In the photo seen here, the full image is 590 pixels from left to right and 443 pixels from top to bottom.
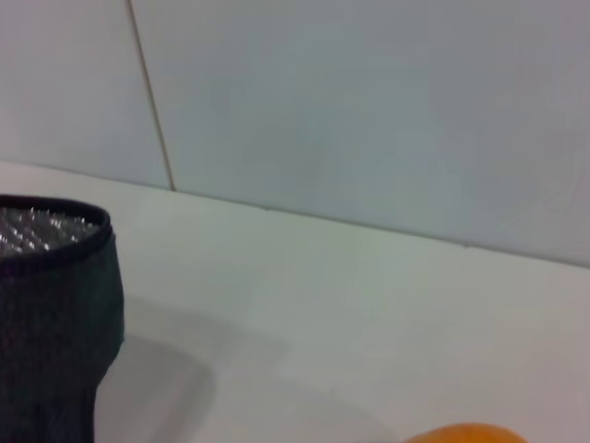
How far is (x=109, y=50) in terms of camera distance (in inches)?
14.41

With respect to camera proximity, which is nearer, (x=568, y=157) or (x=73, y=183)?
(x=568, y=157)

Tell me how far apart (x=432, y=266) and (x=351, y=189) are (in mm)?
62

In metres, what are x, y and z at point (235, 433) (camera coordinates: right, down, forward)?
(-0.024, 0.085, 0.251)

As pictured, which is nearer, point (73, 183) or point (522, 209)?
point (522, 209)

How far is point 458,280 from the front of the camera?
1.039ft

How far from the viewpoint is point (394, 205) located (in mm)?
342

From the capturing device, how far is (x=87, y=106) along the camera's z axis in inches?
15.78

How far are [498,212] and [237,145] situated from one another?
151 millimetres

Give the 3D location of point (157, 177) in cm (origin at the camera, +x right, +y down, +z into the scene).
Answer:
(-9.0, -2.9, 41.1)

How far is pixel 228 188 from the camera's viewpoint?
15.30 inches

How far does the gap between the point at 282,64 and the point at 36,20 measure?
16.3cm

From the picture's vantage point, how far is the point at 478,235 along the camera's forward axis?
33.1cm

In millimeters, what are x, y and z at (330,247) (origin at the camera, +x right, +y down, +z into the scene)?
(20, 15, 347)

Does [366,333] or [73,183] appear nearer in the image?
[366,333]

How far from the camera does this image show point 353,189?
0.347 m

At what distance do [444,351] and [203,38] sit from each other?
0.200m

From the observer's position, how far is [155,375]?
28.0cm

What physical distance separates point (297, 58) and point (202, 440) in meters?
0.185

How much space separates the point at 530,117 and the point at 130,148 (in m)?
0.246

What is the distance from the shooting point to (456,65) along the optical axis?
11.08 inches
